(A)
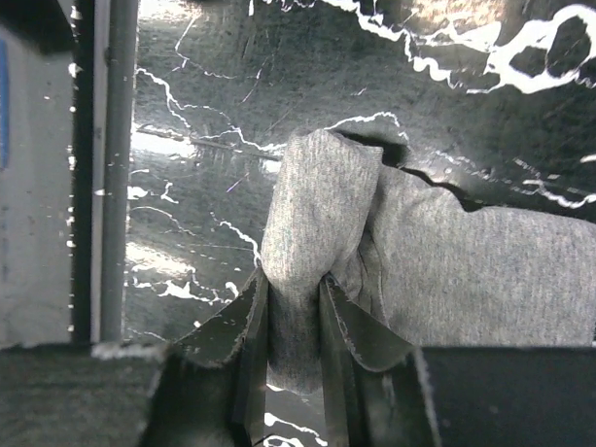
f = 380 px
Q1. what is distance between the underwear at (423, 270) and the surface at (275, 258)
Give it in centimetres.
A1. 5.4 centimetres

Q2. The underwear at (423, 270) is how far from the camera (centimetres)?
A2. 13.5 centimetres

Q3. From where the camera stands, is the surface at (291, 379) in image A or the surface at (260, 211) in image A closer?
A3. The surface at (291, 379) in image A

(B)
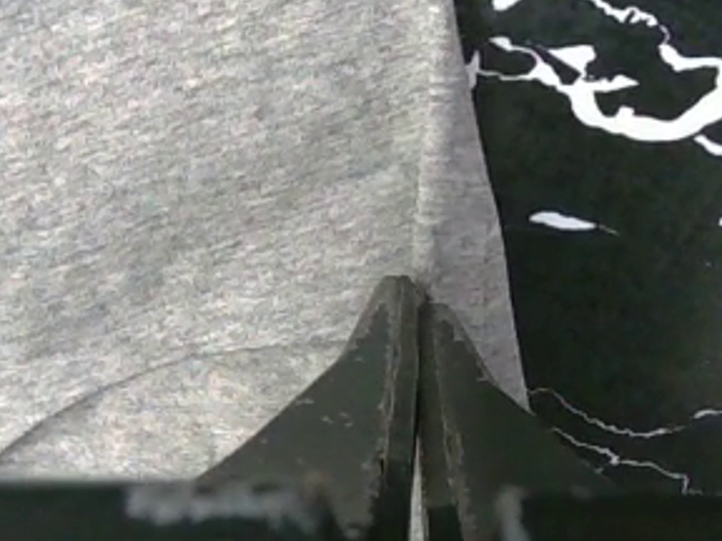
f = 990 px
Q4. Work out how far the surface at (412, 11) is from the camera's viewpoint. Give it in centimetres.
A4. 14.8 centimetres

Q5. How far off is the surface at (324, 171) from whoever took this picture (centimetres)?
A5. 15.7 centimetres

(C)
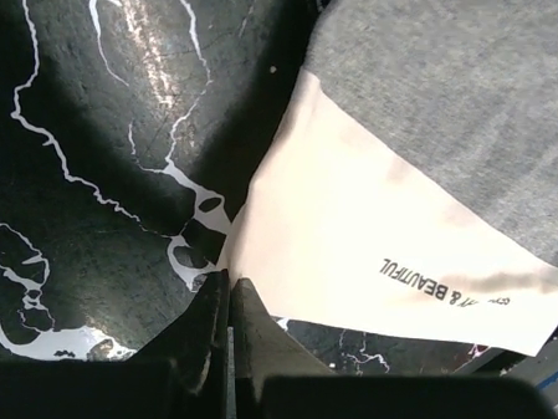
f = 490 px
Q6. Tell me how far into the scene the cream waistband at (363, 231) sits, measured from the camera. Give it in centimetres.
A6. 18.5 centimetres

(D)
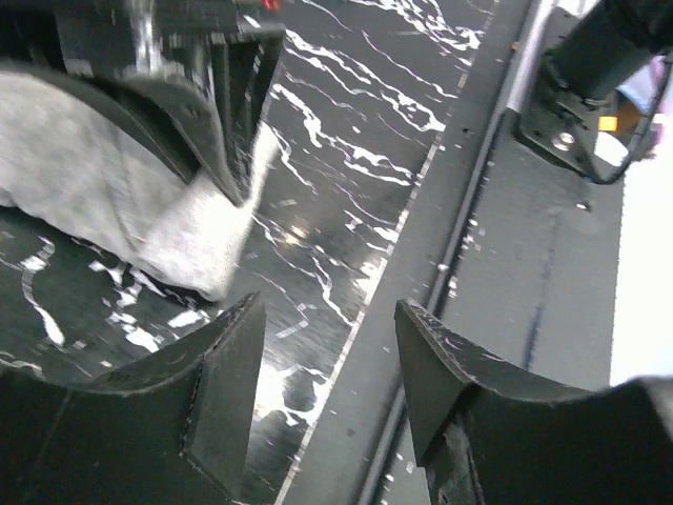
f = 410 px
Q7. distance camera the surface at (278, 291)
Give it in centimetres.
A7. 21.3 centimetres

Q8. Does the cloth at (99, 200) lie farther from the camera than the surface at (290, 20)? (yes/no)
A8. No

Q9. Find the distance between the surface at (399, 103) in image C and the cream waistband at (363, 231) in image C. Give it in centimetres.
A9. 4.9 centimetres

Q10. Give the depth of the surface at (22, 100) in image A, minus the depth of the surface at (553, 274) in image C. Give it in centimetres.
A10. -4.9 centimetres

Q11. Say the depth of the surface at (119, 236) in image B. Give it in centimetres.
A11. 16.1 centimetres

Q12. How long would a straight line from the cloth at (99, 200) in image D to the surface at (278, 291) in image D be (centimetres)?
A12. 9.5 centimetres

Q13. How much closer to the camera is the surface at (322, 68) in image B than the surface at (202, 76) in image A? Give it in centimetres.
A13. 2.3 centimetres

